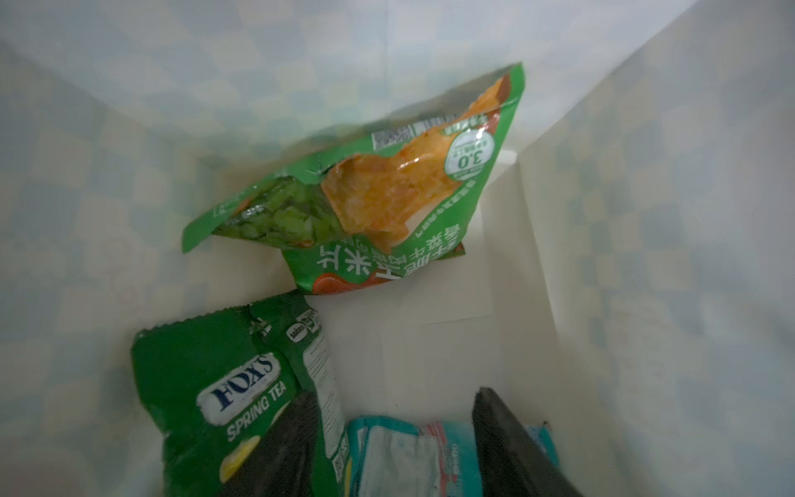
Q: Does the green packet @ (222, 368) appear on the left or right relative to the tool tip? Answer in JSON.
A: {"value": "left"}
